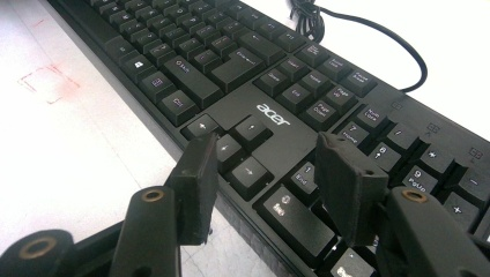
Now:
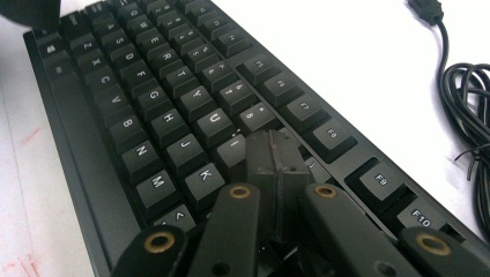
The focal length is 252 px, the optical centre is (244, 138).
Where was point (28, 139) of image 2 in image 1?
[36, 24]
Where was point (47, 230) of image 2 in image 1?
[59, 56]
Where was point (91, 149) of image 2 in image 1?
[84, 12]
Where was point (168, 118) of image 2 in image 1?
out of view
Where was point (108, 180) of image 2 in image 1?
[96, 20]
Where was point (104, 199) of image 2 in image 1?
[95, 26]
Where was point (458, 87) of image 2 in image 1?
out of view
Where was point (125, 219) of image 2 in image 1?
[108, 31]
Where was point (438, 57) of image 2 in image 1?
out of view
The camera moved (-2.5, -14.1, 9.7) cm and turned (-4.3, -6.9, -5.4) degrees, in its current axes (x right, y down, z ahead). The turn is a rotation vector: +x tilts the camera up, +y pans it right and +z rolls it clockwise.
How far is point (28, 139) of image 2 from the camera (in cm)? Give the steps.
In image 1: (36, 24)
Lens distortion: small
With the camera's turn undone = (36, 24) rotated by (4.3, 6.9, 5.4) degrees = (87, -6)
Disparity in y = -6 - 139 = -145 px
Pixels from centre = -6 - 138 = -144 px
Depth = (focal length × move down - pixels from centre × move ahead) / disparity = (252 × (-14.1) - (-144) × 9.7) / (-145) = (-3553.2 - (-1396.8)) / (-145) = -2156.4 / (-145) = 14.9 cm
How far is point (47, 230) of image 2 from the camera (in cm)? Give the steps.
In image 1: (59, 56)
Lens distortion: small
With the camera's turn undone = (59, 56) rotated by (4.3, 6.9, 5.4) degrees = (106, 26)
Disparity in y = 26 - 230 = -204 px
Pixels from centre = 26 - 138 = -112 px
Depth = (focal length × move down - pixels from centre × move ahead) / disparity = (252 × (-14.1) - (-112) × 9.7) / (-204) = (-3553.2 - (-1086.4)) / (-204) = -2466.8 / (-204) = 12.1 cm
